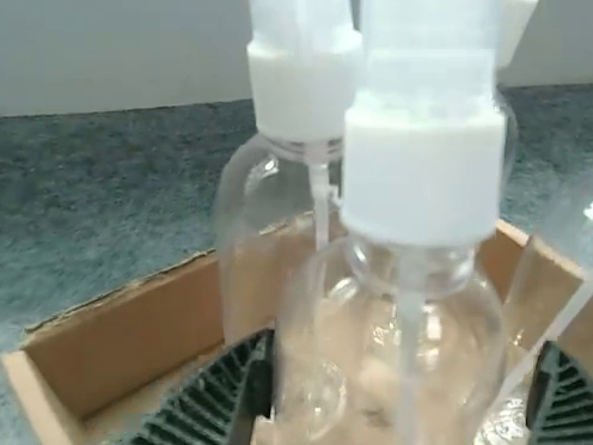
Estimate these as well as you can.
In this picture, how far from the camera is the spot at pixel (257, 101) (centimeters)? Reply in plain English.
Along the camera's viewing axis, the spot at pixel (257, 101) is 10.5 centimeters out.
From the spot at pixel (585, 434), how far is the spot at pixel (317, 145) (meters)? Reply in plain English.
Straight-line distance, the spot at pixel (585, 434) to the spot at pixel (317, 145): 0.069 meters.
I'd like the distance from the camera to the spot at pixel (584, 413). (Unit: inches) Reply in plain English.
In camera coordinates, the spot at pixel (584, 413) has a depth of 3.6 inches.
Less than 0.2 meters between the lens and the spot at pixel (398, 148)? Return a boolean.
True
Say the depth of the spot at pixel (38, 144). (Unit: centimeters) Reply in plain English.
The camera sees the spot at pixel (38, 144) at a depth of 29.7 centimeters.
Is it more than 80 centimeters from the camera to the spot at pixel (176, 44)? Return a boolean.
False
